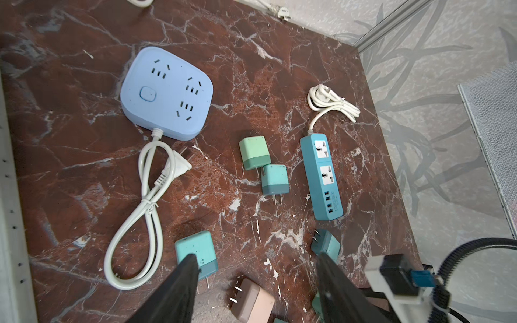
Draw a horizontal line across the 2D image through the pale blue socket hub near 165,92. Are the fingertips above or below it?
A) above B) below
B
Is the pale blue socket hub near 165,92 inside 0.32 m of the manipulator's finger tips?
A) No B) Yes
B
